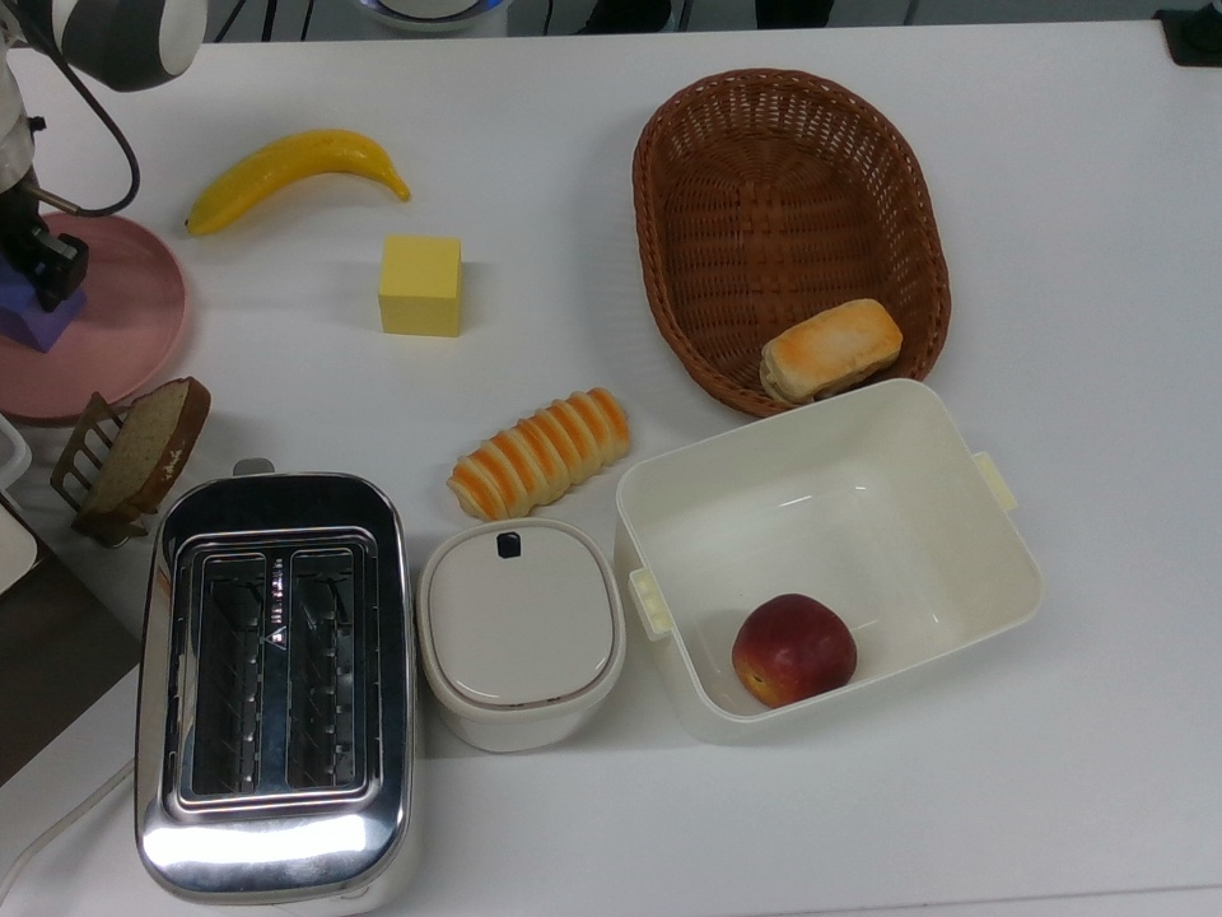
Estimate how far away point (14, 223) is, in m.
0.793
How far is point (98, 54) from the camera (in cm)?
67.7
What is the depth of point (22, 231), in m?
0.806
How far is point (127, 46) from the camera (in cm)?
67.4
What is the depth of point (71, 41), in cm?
67.8
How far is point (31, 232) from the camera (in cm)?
81.3
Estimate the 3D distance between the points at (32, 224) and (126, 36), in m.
0.199
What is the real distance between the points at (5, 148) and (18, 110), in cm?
2.6
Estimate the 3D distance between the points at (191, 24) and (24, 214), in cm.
20.1
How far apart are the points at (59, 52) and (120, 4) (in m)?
0.064
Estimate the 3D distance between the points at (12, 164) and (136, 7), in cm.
14.8
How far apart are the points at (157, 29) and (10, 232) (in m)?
0.211
